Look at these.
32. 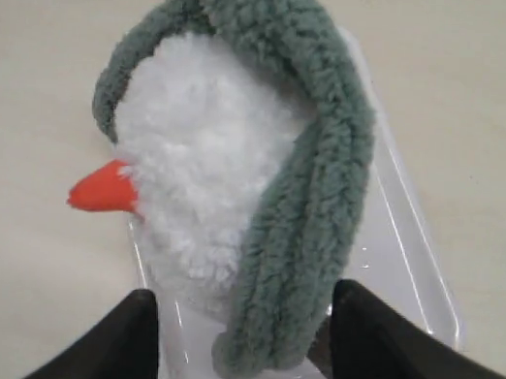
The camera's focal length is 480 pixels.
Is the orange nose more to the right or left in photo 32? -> left
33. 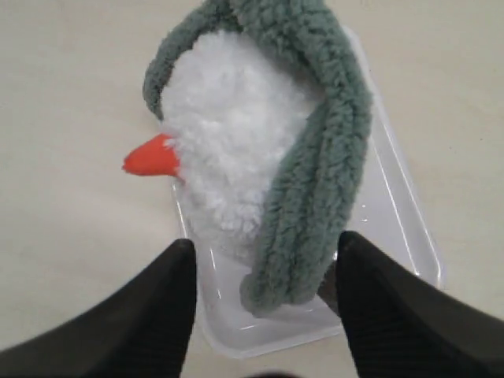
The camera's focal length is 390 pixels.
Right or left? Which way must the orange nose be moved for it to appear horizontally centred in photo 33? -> right
